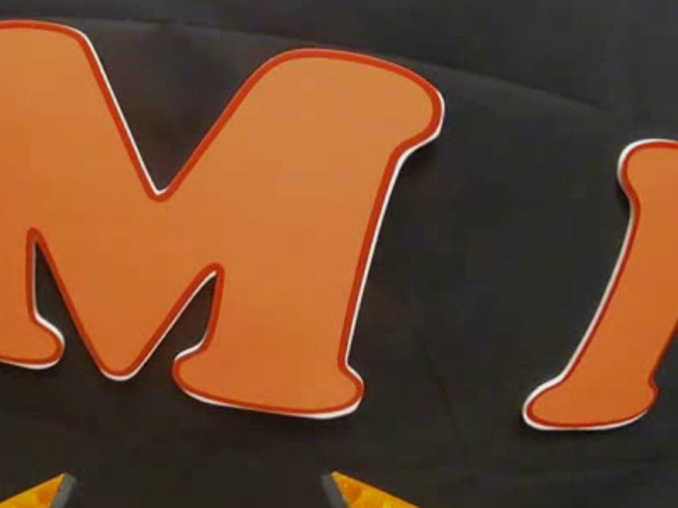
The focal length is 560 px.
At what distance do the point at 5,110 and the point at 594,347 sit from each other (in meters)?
0.484

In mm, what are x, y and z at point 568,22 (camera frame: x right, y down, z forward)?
(169, -173, 319)

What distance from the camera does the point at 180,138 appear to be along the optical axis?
0.318 metres

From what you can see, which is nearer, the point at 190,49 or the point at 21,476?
the point at 190,49

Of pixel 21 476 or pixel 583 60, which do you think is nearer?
pixel 583 60

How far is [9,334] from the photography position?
1.161ft

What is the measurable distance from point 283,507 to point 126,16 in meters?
0.460

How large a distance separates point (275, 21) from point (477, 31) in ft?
0.423

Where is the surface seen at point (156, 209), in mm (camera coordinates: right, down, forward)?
(-114, -33, 328)

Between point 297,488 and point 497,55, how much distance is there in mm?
409

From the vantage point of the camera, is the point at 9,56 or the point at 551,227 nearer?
the point at 9,56

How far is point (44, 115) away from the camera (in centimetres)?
30.3

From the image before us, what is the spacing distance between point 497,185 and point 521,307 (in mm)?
104

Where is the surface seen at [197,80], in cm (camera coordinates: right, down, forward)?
(-8.2, -12.2, 30.9)

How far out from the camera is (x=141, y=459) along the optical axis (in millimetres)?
404

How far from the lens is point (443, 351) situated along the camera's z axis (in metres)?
0.389

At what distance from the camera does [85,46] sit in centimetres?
29.3

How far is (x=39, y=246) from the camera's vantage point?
330 mm

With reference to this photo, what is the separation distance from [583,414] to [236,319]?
32.1cm

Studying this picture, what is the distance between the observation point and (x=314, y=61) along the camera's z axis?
310mm

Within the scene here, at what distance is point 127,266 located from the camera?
0.340m
